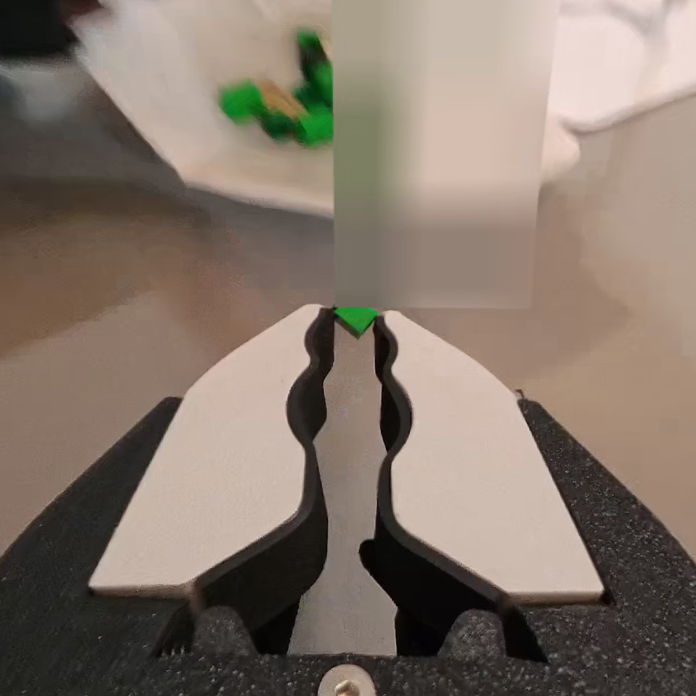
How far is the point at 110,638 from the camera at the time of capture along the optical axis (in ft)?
0.19

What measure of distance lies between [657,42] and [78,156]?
1.085 ft

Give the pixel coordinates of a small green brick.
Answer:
(355, 319)

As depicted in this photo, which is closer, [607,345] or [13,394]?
[13,394]

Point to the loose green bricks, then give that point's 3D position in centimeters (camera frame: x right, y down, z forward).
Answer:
(279, 109), at (-2.8, -9.7, 20.5)

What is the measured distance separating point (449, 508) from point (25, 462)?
156mm

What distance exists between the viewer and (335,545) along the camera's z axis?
6.89 inches

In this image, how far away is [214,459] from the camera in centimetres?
8.1

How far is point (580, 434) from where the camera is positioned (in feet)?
0.68

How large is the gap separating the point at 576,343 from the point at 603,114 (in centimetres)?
14.0

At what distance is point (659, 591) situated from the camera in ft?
0.20

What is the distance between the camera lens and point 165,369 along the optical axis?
0.19 m

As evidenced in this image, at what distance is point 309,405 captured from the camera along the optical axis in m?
0.10

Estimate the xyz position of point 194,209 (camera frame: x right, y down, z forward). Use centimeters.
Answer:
(-6.5, -5.8, 21.3)

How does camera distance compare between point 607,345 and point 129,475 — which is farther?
point 607,345

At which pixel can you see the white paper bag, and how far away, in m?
(247, 170), 0.181 m

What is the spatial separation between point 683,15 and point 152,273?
0.36 meters

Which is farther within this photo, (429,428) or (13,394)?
(13,394)

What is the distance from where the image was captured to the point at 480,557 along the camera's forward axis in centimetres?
6.6

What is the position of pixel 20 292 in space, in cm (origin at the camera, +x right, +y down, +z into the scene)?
(-12.3, -2.0, 18.7)
